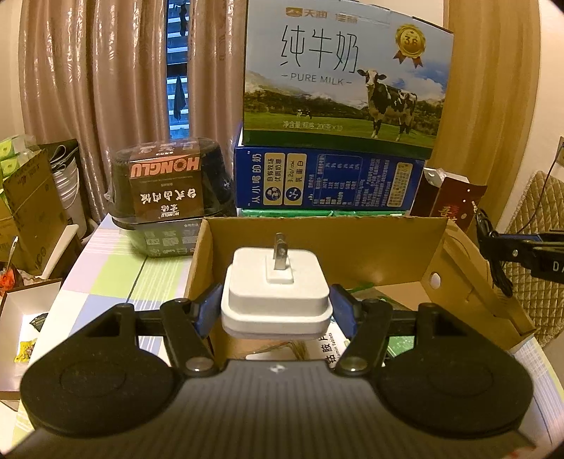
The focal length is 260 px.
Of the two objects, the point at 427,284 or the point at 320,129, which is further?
the point at 427,284

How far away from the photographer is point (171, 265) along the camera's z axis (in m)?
0.397

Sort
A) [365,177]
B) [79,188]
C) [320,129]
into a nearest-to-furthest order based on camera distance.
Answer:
[320,129], [365,177], [79,188]

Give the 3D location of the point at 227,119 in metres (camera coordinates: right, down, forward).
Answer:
(-0.273, -0.526, 1.222)

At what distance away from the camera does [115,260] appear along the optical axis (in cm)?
38.7

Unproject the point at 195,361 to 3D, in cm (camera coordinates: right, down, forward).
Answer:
(-2.3, 3.6, 6.1)

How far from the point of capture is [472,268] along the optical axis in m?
0.271

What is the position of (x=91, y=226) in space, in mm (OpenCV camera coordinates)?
(-1108, 7, 1239)

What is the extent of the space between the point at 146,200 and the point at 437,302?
0.456 meters

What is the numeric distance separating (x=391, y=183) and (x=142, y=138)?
1.232 m

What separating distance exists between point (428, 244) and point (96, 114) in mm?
1459

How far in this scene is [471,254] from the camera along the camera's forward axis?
275 mm

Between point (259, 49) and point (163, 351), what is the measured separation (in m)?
0.371

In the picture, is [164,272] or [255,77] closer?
[255,77]

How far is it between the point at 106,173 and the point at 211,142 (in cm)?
118.5

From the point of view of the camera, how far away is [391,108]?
0.975ft

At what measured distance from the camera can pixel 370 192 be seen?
0.372m

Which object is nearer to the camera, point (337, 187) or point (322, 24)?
point (322, 24)

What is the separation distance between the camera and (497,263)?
164 mm

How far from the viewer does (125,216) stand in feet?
1.067

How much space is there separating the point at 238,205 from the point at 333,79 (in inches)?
8.17

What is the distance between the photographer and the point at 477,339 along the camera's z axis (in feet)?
0.189

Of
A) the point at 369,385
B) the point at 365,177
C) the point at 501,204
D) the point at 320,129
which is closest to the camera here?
the point at 369,385
